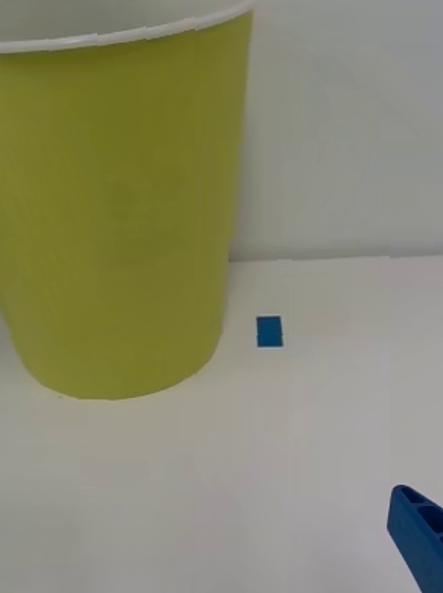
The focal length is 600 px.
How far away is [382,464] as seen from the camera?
1.160 ft

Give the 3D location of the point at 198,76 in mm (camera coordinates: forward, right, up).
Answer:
(286, -11, 102)

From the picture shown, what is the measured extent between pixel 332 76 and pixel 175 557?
35.3cm

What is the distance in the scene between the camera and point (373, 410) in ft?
1.277

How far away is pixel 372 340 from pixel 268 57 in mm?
220

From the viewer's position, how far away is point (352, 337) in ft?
1.482

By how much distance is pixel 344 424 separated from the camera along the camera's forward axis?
0.380m

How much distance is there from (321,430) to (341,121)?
24.5 centimetres

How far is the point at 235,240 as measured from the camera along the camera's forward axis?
0.539 m

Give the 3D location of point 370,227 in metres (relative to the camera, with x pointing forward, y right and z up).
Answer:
(0.538, 0.129, 0.059)

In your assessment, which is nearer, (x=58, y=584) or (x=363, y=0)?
(x=58, y=584)

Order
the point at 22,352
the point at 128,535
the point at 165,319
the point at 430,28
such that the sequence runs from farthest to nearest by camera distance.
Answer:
the point at 430,28
the point at 22,352
the point at 165,319
the point at 128,535

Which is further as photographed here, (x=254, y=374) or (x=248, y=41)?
(x=254, y=374)

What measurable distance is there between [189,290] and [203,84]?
0.414 feet

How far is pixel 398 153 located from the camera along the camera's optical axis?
0.499 meters

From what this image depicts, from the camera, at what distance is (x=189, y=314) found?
1.255 ft

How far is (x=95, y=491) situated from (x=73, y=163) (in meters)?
0.184

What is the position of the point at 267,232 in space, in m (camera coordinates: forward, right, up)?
(0.535, 0.039, 0.055)

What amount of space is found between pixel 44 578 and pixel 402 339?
0.971ft

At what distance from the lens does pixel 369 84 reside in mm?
466

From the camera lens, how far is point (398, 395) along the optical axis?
1.316ft

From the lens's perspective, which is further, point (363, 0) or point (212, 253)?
point (363, 0)

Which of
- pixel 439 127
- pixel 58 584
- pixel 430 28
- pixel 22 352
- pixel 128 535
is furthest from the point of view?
pixel 439 127
